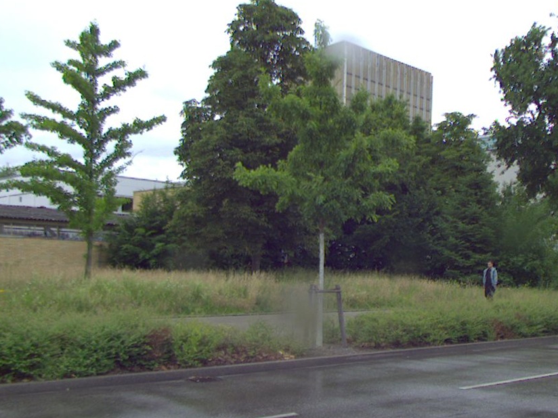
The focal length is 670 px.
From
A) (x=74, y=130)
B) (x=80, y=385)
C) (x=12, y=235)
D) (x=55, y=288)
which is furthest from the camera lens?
(x=12, y=235)

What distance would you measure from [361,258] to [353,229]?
1.97m

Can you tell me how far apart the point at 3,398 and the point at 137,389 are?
1.90m

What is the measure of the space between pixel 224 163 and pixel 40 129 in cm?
669

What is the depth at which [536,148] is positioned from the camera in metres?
38.0

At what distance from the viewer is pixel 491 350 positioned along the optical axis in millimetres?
14690

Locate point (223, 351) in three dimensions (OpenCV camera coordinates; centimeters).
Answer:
(-91, 227, 1096)

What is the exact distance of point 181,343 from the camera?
10435mm

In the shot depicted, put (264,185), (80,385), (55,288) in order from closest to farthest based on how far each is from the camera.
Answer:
(80,385) → (264,185) → (55,288)

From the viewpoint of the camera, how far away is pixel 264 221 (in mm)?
24347

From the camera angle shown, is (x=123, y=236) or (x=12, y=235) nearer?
(x=12, y=235)

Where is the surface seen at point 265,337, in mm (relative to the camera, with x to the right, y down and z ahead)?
(-251, 2344, 12601)

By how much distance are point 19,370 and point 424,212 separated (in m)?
29.9

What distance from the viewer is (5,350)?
8621 mm

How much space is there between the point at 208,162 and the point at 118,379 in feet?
50.5

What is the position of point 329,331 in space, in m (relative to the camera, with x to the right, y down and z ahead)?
(1.05, 2.42, 13.67)

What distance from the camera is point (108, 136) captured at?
21.2 metres

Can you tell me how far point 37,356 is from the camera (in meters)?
8.95

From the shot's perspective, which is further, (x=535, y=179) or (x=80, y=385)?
(x=535, y=179)

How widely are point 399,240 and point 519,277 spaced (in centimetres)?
695

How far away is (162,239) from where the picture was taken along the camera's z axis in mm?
32389

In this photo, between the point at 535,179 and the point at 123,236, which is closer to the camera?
the point at 123,236

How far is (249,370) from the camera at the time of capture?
413 inches
